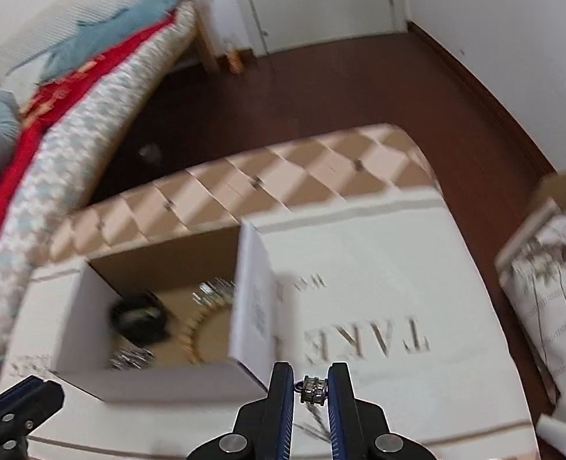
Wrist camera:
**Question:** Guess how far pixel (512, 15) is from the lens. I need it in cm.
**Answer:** 77.5 centimetres

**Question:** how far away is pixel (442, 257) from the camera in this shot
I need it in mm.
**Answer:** 296 millimetres

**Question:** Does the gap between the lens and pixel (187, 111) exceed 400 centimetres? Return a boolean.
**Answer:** false

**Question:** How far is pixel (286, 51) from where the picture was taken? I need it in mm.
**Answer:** 1997 millimetres

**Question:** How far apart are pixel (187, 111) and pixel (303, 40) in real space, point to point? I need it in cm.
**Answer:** 84.3 centimetres

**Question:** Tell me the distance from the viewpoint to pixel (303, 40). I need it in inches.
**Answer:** 77.8 inches

